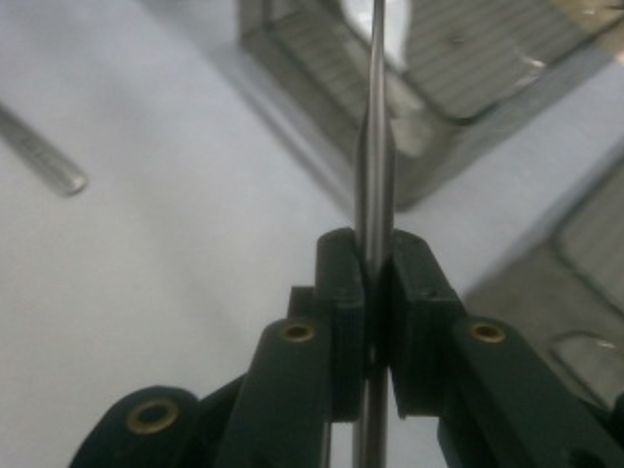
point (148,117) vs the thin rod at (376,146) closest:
the thin rod at (376,146)
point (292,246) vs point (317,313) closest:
point (317,313)
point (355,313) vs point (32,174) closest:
point (355,313)
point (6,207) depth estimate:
0.204 m
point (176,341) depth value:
0.188 m
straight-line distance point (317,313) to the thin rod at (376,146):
0.038 m
